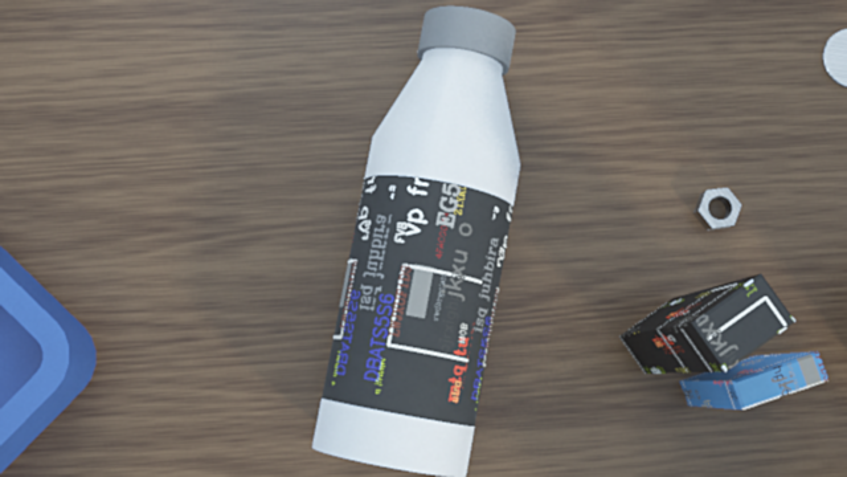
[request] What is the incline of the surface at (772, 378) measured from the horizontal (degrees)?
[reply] About 2°.
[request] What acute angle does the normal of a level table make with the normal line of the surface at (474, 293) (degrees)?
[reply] About 41°.
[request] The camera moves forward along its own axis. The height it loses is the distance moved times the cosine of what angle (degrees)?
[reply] About 8°.
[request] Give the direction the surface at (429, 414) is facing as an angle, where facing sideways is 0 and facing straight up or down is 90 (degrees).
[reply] About 69°.
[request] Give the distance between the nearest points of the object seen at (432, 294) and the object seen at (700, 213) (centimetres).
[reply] About 6.5 centimetres.
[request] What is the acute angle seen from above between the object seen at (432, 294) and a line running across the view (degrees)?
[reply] About 80°.
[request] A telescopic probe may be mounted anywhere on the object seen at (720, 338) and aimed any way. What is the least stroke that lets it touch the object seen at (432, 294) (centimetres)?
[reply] About 4.5 centimetres.
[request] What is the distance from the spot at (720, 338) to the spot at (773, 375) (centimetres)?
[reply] About 4.0 centimetres.
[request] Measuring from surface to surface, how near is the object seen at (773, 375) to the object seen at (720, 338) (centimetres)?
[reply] About 0.8 centimetres.
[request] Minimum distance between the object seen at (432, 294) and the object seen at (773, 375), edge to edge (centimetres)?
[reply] About 6.8 centimetres.
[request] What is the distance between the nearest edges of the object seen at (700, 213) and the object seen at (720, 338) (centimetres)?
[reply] About 2.6 centimetres.
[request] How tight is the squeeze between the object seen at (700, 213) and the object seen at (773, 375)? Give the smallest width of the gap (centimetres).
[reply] About 4.4 centimetres.
